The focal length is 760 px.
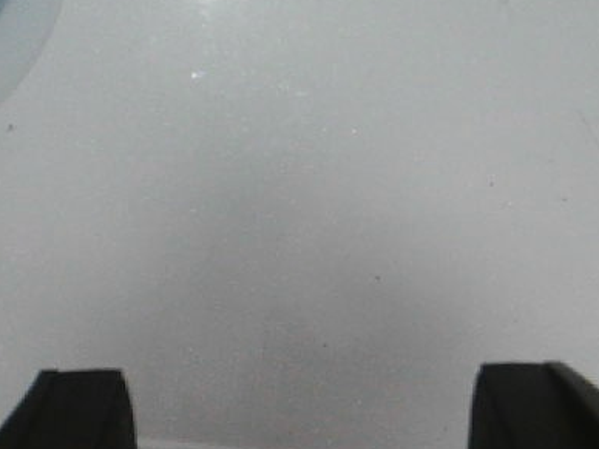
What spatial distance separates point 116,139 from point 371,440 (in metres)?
0.148

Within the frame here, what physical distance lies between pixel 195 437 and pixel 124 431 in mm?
173

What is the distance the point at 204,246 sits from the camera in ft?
0.933

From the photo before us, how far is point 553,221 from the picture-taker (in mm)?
275

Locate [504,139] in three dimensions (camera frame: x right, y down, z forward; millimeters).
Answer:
(76, -31, 283)

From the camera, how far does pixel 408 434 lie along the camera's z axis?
0.863ft

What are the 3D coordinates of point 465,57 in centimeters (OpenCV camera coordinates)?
(6.3, -6.4, 29.2)

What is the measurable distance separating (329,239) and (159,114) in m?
0.084

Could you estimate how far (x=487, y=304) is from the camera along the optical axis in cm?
27.1

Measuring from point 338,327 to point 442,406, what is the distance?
44 millimetres

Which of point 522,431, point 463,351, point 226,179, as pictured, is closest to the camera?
point 522,431

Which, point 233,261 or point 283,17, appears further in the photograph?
point 283,17

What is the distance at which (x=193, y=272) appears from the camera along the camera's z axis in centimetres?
28.3

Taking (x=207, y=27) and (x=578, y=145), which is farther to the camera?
(x=207, y=27)

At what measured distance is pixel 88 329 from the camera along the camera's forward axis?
281 millimetres

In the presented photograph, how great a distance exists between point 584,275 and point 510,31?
9.6 centimetres

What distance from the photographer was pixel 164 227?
28.7 centimetres

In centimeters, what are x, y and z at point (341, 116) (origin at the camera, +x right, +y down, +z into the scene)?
(1.6, -4.1, 29.1)

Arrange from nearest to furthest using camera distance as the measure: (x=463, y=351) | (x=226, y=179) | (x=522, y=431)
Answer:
(x=522, y=431), (x=463, y=351), (x=226, y=179)

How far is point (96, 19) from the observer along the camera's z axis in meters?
0.310

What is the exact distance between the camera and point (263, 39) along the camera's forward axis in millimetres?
301

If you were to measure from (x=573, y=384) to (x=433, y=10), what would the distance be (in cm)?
22.4

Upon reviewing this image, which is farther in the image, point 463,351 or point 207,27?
point 207,27
